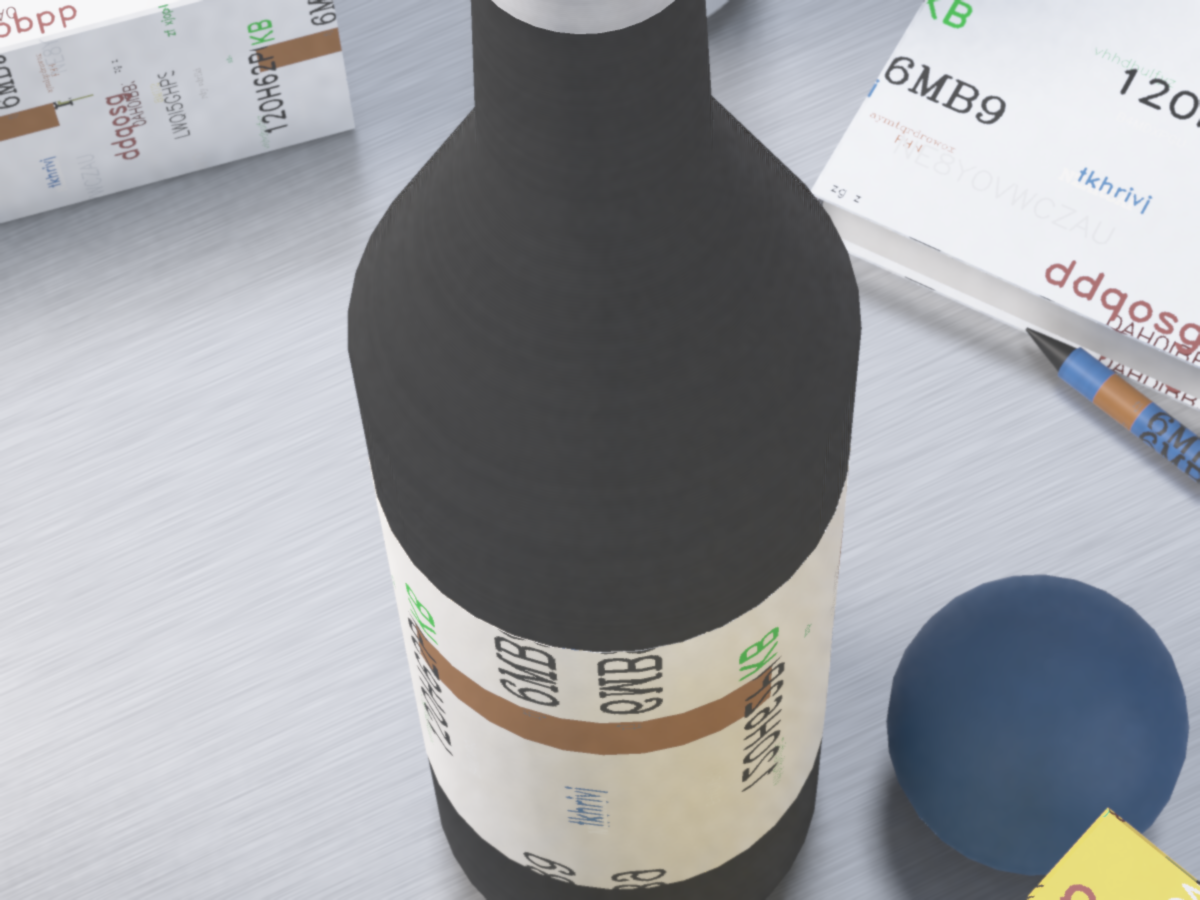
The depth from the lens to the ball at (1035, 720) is 59.8 centimeters.
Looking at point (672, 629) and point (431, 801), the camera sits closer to point (672, 629).
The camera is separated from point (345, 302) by 70.3 centimeters.
